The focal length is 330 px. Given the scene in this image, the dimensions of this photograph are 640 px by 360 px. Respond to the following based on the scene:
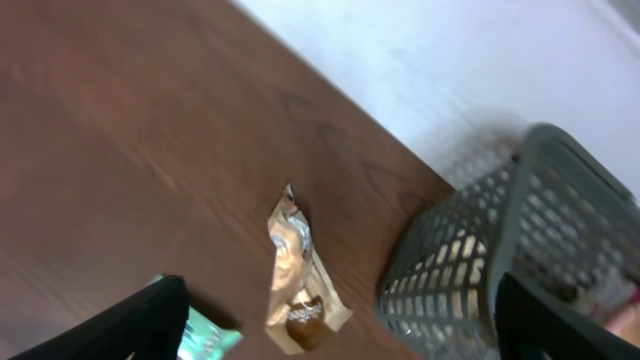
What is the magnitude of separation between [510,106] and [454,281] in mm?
306

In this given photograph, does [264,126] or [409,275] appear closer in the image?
[409,275]

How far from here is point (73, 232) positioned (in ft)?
1.278

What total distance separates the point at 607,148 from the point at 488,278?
358 millimetres

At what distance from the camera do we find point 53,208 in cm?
39.0

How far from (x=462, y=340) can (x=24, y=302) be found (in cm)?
47.2

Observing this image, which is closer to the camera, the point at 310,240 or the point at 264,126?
the point at 310,240

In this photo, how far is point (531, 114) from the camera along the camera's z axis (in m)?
0.488

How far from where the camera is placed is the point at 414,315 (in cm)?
39.5

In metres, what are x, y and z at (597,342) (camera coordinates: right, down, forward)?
(0.052, 0.031, 0.061)

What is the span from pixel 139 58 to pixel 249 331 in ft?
1.434

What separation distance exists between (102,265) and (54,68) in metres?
0.283

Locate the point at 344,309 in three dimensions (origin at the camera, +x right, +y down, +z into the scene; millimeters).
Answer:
(33, 194, 488)

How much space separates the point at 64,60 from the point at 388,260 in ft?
1.886

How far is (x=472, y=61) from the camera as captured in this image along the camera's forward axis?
47.5cm

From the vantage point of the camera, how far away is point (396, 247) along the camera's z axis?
1.877ft

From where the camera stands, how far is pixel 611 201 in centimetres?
41.7

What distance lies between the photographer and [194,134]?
0.493m

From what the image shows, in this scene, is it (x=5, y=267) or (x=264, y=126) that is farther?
(x=264, y=126)

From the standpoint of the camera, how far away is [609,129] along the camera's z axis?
0.448 metres

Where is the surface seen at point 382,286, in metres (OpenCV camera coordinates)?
(0.094, 0.166, 0.507)
